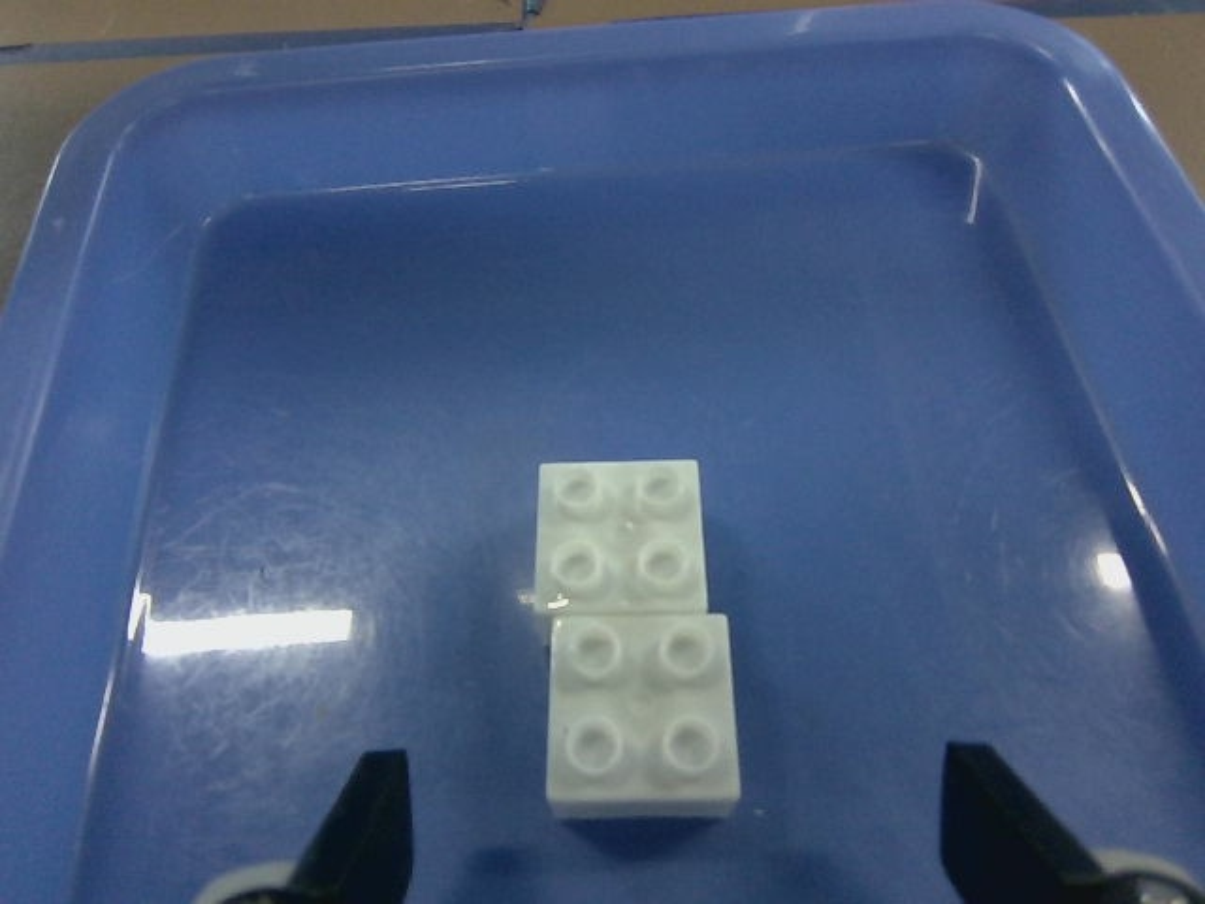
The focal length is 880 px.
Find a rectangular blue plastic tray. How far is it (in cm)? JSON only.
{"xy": [868, 262], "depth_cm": 22.9}
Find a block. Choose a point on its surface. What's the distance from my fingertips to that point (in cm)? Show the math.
Where the fingertips would meet: at (670, 767), depth ≈ 16.0 cm
Block: at (642, 720), depth ≈ 15.1 cm
Ahead = object depth - fingertip depth = 15.1 - 16.0 = -0.9 cm
Right of the fingertips ≈ -0.5 cm
Down from the fingertips ≈ -1.1 cm
Total distance = √(ahead² + right² + down²) = √((-0.9)² + (-0.5)² + (-1.1)²) = 1.5 cm
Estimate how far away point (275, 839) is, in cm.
16.0
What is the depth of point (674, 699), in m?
0.153
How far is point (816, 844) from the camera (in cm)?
15.8
